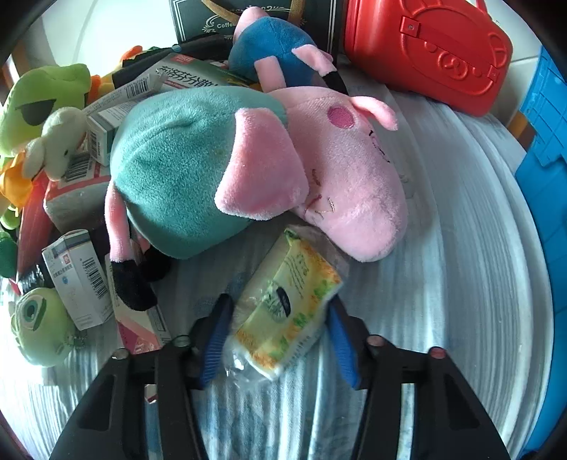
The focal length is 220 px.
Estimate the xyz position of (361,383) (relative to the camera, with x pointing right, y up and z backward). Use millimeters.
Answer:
(30, -51, -63)

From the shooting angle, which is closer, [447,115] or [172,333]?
[172,333]

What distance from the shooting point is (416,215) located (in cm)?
14.4

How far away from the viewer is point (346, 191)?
0.103m

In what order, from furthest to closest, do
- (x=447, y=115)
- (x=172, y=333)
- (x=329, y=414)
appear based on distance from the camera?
(x=447, y=115)
(x=172, y=333)
(x=329, y=414)

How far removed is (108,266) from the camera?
0.387ft

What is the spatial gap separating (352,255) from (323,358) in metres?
0.062

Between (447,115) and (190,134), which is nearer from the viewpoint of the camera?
(190,134)

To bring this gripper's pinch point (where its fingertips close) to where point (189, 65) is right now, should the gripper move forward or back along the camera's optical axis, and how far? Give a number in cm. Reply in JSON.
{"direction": "forward", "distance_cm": 2.3}

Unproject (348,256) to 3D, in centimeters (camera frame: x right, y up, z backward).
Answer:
(4.4, -0.9, -13.4)

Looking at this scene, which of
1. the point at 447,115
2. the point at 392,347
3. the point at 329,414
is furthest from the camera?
the point at 447,115

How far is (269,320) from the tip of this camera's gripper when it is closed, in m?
0.029

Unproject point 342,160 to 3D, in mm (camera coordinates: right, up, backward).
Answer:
(31, 40, -99)

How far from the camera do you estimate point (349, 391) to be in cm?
9.9

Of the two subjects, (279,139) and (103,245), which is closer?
(279,139)

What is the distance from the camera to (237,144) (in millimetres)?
83

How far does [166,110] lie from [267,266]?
96 mm

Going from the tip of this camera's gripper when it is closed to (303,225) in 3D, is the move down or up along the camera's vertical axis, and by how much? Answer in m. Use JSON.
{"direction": "up", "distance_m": 0.047}

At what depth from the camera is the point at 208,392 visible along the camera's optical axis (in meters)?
0.100

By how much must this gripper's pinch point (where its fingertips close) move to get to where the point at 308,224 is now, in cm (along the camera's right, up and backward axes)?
(1.8, 4.8, -1.5)

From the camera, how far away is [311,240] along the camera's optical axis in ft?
0.430

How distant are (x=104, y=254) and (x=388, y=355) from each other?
184 mm

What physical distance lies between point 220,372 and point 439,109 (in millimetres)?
436

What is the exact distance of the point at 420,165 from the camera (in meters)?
0.169

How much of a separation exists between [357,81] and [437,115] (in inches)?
5.32

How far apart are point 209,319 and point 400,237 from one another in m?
0.112

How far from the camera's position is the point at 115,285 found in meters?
0.089
